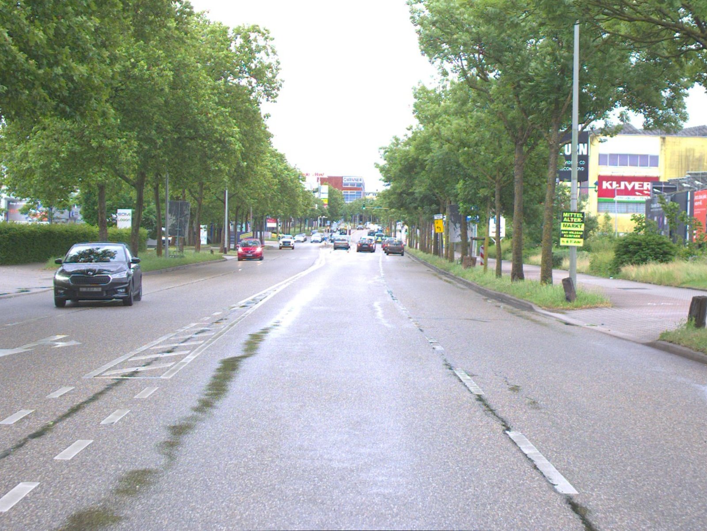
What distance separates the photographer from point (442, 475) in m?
9.97

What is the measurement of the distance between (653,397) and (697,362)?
4995 mm

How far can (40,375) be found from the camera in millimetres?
16325

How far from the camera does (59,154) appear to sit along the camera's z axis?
59.5m

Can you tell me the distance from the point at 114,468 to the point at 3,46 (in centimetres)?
2154

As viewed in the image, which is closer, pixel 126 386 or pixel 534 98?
pixel 126 386

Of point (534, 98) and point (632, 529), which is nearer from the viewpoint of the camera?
point (632, 529)

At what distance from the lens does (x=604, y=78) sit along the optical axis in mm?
40794

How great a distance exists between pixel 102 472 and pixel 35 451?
3.66 feet

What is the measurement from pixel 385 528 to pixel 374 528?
78 mm

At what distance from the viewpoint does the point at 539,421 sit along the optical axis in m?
13.2

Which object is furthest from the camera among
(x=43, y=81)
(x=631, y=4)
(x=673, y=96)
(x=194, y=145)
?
(x=194, y=145)

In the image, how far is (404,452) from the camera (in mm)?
11155

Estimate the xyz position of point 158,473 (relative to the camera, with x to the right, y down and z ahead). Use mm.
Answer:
(-1251, 1325, 9744)

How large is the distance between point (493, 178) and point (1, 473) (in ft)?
182

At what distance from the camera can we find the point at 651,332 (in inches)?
1052

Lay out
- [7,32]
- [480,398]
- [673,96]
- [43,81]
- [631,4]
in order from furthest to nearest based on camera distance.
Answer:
[673,96] > [43,81] > [7,32] > [631,4] > [480,398]

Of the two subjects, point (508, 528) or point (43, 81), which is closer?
point (508, 528)

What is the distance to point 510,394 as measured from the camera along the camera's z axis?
1526 cm

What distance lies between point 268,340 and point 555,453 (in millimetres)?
11517

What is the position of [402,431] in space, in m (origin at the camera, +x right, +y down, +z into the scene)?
(0.39, 1.33, 12.26)

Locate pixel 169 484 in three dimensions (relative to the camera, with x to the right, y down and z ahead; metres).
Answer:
(-1.14, 1.35, 9.41)

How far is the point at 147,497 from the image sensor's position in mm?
9001
